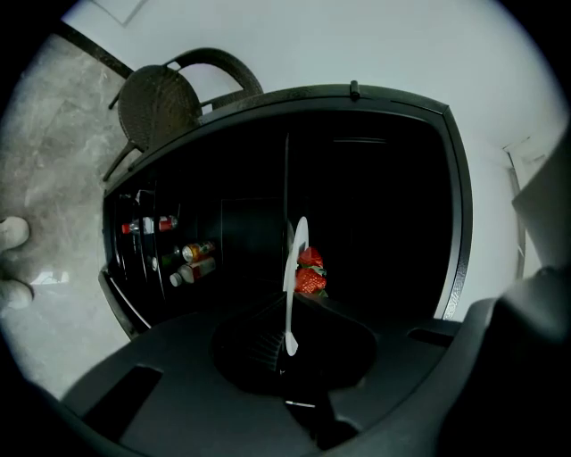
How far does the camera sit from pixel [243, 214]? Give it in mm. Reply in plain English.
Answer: From the lens, pixel [243, 214] is about 421 millimeters away.
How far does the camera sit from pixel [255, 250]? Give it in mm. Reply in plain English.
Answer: From the lens, pixel [255, 250] is about 423 millimeters away.
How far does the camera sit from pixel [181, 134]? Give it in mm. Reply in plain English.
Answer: From the lens, pixel [181, 134] is about 128 millimeters away.
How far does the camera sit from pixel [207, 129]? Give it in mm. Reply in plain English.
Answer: From the lens, pixel [207, 129] is about 117 millimeters away.
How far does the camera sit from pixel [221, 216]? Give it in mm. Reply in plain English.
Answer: From the lens, pixel [221, 216] is about 441 millimeters away.
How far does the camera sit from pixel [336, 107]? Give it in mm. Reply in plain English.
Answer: From the lens, pixel [336, 107] is about 86 millimeters away.
